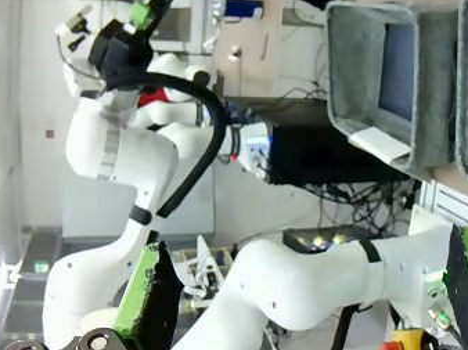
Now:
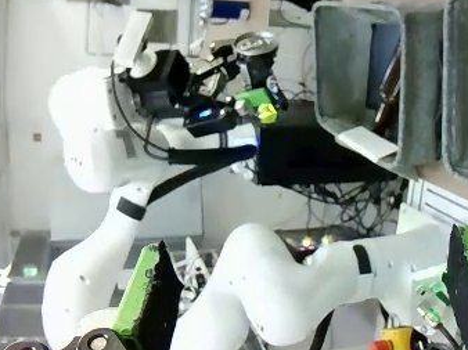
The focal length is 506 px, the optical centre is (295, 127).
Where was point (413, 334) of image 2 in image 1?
[423, 335]
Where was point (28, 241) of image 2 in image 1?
[39, 237]
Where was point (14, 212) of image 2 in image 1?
[26, 208]
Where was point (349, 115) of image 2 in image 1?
[362, 115]
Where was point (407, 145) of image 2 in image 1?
[420, 147]
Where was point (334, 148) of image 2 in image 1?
[346, 148]
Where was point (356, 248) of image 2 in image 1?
[367, 248]
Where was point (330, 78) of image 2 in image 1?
[343, 77]
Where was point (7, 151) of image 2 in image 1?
[19, 147]
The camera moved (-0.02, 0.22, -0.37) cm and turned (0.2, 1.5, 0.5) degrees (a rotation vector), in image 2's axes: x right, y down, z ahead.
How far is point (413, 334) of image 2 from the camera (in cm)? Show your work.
In image 1: (423, 335)
Lens distortion: too large to triangulate
Depth ≈ 94.8 cm
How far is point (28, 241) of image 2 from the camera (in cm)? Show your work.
In image 1: (39, 237)
Lens distortion: too large to triangulate
Depth ≈ 480.5 cm
